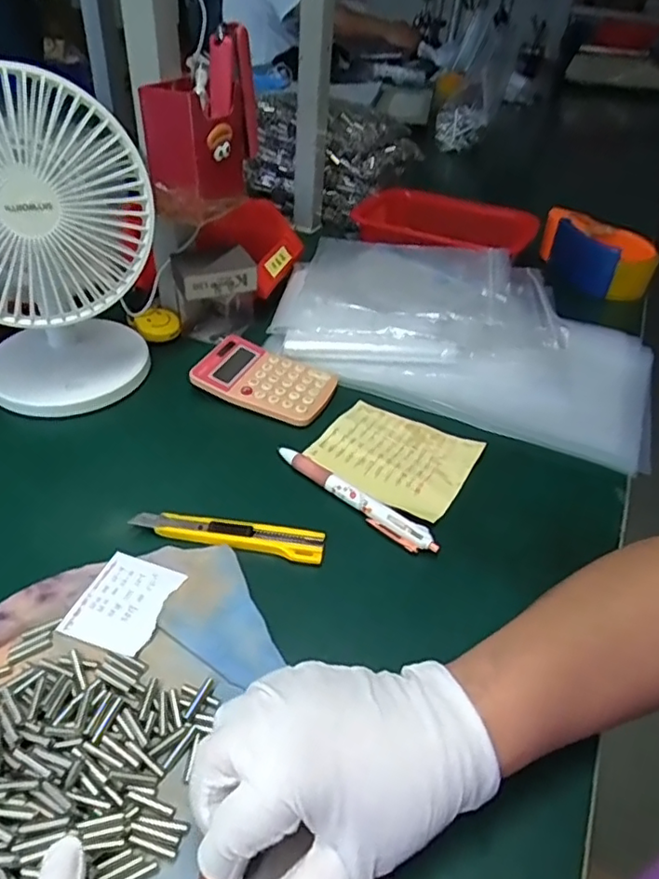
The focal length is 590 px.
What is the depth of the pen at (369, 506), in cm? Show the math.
Edges: (279, 455), (439, 551)
Physical size parallel to the image plane ≈ 13.5 cm
Size in pixels = sqrt((439 - 279)^2 + (551 - 455)^2) = 187 px
Depth = focal length * physical size / size in pixels = 590 * 13.5 / 187 = 42.6 cm
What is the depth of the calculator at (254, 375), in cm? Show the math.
Edges: (203, 357), (325, 407)
Physical size parallel to the image plane ≈ 11.7 cm
Size in pixels = sqrt((325 - 203)^2 + (407 - 357)^2) = 132 px
Depth = focal length * physical size / size in pixels = 590 * 11.7 / 132 = 52.3 cm
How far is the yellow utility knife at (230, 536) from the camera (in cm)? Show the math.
Edges: (132, 518), (324, 549)
Physical size parallel to the image plane ≈ 13.1 cm
Size in pixels = sqrt((324 - 132)^2 + (549 - 518)^2) = 194 px
Depth = focal length * physical size / size in pixels = 590 * 13.1 / 194 = 39.8 cm
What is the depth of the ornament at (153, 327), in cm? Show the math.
Edges: (131, 324), (181, 324)
Physical size parallel to the image plane ≈ 5.0 cm
Size in pixels = 181 - 131 = 50 px
Depth = focal length * physical size / size in pixels = 590 * 5.0 / 50 = 59.0 cm
